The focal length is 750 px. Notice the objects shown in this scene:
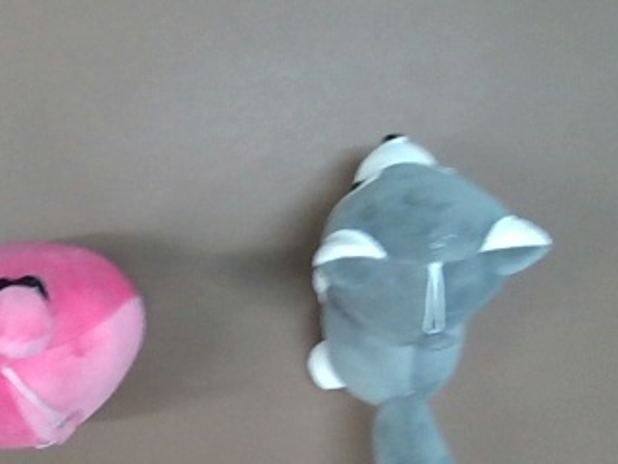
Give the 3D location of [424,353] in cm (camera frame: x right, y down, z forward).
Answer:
(7.7, 8.4, 52.3)

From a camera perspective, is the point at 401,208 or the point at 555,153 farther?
the point at 555,153

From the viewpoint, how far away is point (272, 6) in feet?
1.932

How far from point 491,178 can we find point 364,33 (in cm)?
15.2

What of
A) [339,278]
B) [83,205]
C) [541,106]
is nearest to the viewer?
[339,278]

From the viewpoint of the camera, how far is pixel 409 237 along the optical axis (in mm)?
463

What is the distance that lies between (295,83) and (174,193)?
128 millimetres

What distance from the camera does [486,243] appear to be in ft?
1.534

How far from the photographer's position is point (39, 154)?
1.871ft

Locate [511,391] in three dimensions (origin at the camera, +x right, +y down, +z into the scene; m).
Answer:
(0.165, 0.134, 0.642)

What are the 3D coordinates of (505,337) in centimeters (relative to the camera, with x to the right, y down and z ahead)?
(15.8, 8.8, 63.7)

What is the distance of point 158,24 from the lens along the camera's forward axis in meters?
0.577

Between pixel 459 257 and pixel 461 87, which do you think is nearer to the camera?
pixel 459 257

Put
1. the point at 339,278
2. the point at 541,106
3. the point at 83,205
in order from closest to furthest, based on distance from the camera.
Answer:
the point at 339,278 → the point at 83,205 → the point at 541,106

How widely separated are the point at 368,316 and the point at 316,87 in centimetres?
20.3

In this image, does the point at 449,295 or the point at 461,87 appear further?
the point at 461,87

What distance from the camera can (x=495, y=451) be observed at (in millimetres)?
645

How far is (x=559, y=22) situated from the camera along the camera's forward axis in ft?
2.040

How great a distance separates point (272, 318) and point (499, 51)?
0.897 ft

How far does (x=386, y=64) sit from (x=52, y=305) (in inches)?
12.60

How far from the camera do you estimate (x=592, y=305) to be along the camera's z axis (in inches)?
25.41

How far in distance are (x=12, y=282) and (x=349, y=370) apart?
25.7 cm

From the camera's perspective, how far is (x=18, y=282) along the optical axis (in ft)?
1.358
